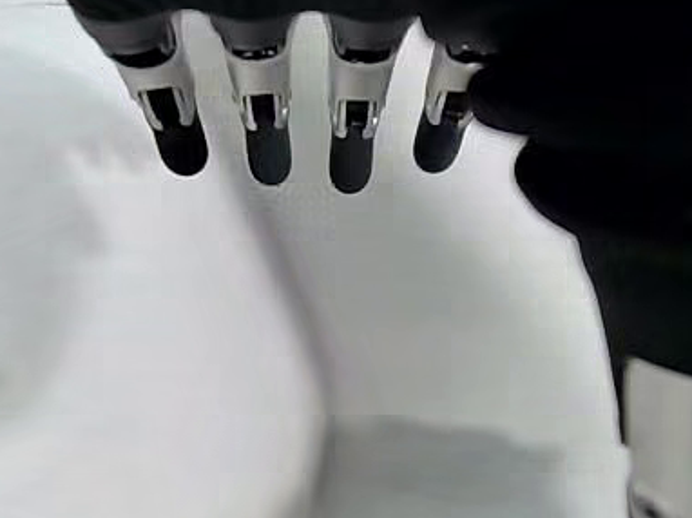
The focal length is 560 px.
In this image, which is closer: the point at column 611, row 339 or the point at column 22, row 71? The point at column 611, row 339
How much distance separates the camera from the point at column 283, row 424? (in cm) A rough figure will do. Approx. 49 cm
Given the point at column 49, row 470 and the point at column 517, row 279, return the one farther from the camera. The point at column 517, row 279
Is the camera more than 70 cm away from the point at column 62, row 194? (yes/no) No
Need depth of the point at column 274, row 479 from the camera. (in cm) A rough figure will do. Approx. 49 cm
